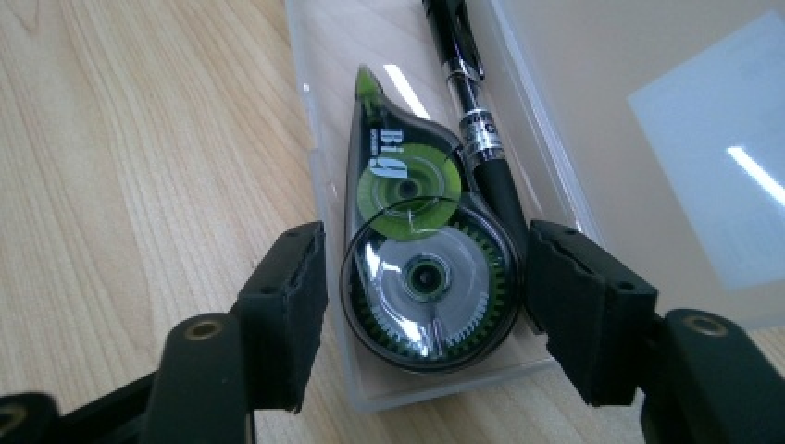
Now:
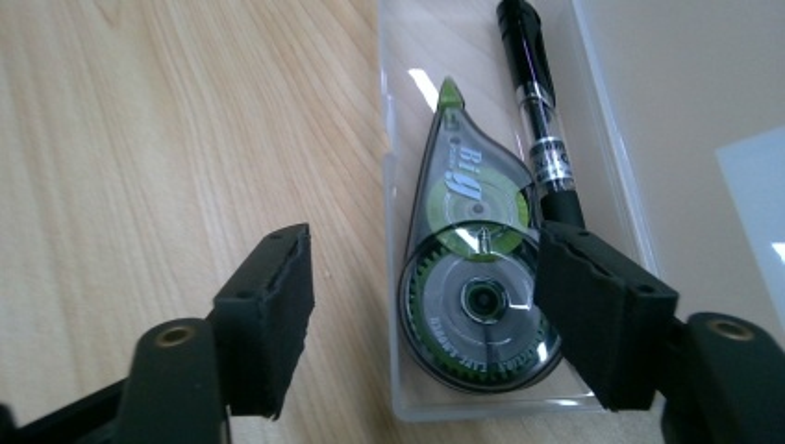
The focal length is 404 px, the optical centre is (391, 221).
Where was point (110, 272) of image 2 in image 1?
[36, 280]
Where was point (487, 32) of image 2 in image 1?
[411, 11]
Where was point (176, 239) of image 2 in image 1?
[103, 241]
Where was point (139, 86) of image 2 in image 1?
[62, 92]
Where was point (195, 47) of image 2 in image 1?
[117, 49]
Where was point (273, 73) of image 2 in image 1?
[197, 69]
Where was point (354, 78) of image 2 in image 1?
[279, 68]
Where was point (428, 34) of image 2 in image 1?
[352, 18]
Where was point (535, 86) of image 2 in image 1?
[461, 62]
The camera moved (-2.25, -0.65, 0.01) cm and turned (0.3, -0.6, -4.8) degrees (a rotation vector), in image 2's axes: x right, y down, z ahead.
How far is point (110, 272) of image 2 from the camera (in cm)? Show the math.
In image 1: (36, 280)
Lens distortion: small
Corrected for the turn = (36, 280) rotated by (-0.3, 0.6, 4.8) degrees = (39, 252)
Disparity in x = 39 - 110 = -71 px
Pixels from centre = 39 - 391 = -352 px
Depth = (focal length * move right - pixels from centre * move ahead) / disparity = (404 * (-2.25) - (-352) * 0.01) / (-71) = (-909 - (-3.52)) / (-71) = -905.48 / (-71) = 12.8 cm
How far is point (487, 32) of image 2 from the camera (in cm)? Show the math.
In image 1: (411, 11)
Lens distortion: small
Corrected for the turn = (411, 11) rotated by (-0.3, 0.6, 4.8) degrees = (433, 16)
Disparity in x = 433 - 487 = -54 px
Pixels from centre = 433 - 391 = 42 px
Depth = (focal length * move right - pixels from centre * move ahead) / disparity = (404 * (-2.25) - 42 * 0.01) / (-54) = (-909 - 0.42) / (-54) = -909.42 / (-54) = 16.8 cm
